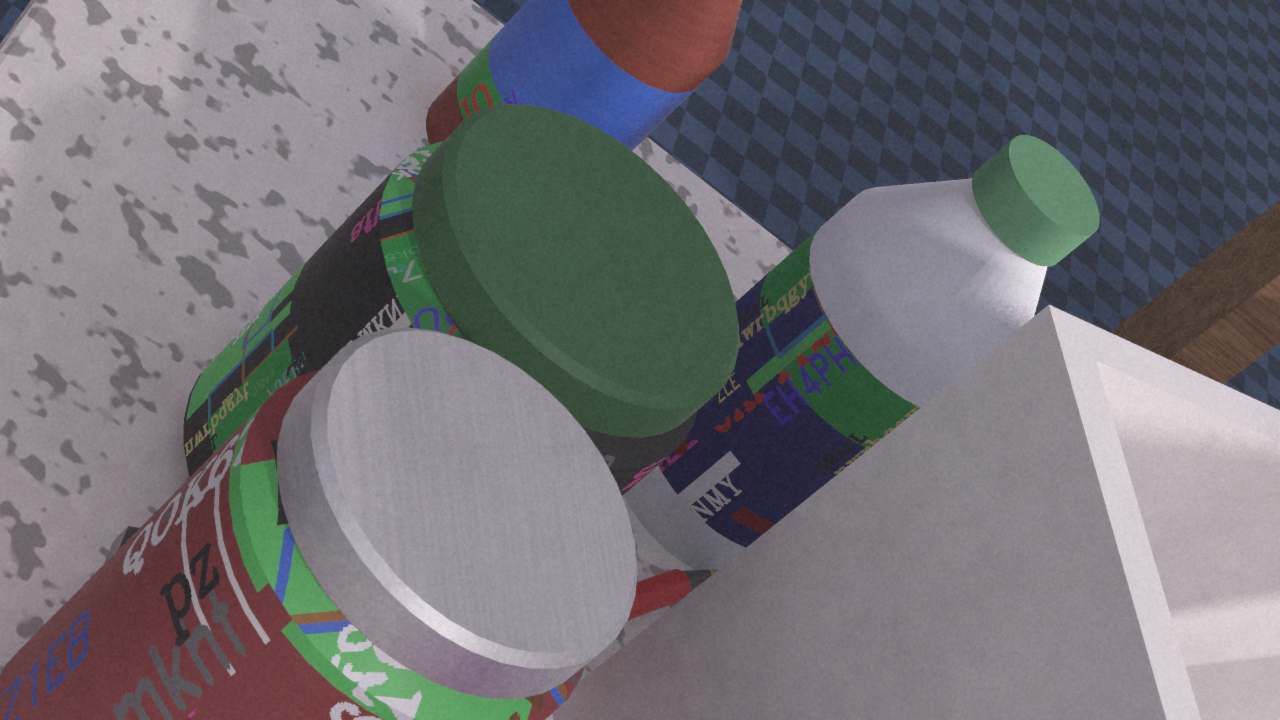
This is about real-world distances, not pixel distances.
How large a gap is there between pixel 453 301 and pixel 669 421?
5.4cm

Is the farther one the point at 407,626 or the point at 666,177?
the point at 666,177

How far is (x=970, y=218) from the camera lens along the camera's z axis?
0.655m

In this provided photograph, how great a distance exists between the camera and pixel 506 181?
22.50 inches

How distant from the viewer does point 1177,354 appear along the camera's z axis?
2.514 metres

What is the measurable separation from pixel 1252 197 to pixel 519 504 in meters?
3.006

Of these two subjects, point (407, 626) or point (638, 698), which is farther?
point (638, 698)

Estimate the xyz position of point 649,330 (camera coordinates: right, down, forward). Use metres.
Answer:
(0.002, -0.006, 0.574)

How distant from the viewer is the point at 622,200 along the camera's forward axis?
59.5 centimetres

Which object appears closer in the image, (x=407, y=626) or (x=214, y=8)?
(x=407, y=626)

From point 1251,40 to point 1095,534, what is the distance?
128.78 inches

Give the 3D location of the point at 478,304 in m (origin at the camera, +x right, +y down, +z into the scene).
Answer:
(-0.033, -0.011, 0.551)

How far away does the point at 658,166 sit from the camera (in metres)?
0.813

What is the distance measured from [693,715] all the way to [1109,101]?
2.757m

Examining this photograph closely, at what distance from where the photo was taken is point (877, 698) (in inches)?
21.90

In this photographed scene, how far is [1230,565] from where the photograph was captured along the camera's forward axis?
2.029 ft

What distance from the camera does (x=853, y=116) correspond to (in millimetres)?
2852
